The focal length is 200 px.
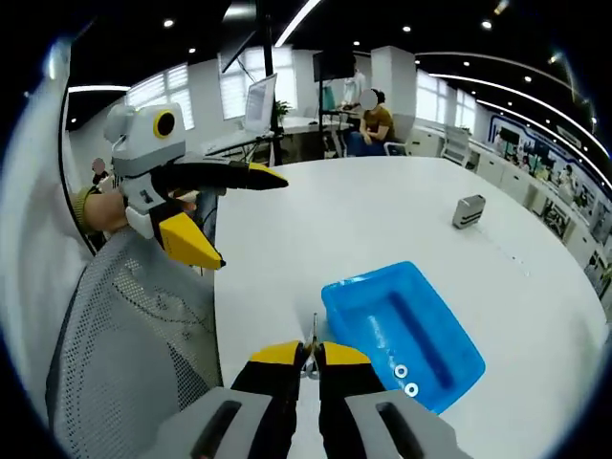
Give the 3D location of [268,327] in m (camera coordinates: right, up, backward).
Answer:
(-0.049, -0.101, -0.224)

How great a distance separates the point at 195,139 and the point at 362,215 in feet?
13.44

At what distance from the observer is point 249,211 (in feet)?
1.42

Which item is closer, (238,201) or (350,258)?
(350,258)

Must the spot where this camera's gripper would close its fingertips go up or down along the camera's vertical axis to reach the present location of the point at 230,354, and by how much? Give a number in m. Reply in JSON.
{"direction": "down", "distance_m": 0.065}

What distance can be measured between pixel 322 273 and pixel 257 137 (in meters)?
0.57

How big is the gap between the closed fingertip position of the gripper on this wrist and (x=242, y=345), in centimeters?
12.6

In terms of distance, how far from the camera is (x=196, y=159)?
177 millimetres

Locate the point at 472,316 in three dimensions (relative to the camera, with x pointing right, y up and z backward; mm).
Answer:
(238, -106, -207)

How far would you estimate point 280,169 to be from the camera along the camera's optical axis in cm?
65.1

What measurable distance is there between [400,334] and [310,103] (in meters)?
4.20

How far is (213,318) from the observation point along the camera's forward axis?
0.25 m

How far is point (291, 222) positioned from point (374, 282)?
0.22 metres

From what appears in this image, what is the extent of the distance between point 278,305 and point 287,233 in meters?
0.15

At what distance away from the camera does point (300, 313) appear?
0.24 metres

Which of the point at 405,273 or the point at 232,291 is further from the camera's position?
the point at 232,291

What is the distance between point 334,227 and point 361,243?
0.07 metres

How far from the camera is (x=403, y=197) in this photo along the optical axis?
0.47 meters

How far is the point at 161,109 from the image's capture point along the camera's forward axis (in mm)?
113

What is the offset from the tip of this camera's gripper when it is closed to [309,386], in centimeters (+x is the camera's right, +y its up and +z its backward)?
(-0.4, -8.4, -4.2)

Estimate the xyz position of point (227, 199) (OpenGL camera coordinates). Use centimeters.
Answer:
(-21.6, 11.6, -49.4)

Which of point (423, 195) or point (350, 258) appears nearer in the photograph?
point (350, 258)

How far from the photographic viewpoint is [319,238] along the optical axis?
13.87 inches

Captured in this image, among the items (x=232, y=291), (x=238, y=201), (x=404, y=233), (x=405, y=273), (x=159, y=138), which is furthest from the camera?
(x=238, y=201)

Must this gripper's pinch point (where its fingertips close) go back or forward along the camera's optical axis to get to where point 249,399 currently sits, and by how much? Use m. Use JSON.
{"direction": "back", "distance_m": 0.077}

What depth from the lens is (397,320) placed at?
0.716 feet

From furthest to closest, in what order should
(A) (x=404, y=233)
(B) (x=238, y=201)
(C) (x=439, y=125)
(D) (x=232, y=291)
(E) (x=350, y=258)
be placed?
(C) (x=439, y=125) > (B) (x=238, y=201) > (A) (x=404, y=233) > (E) (x=350, y=258) > (D) (x=232, y=291)
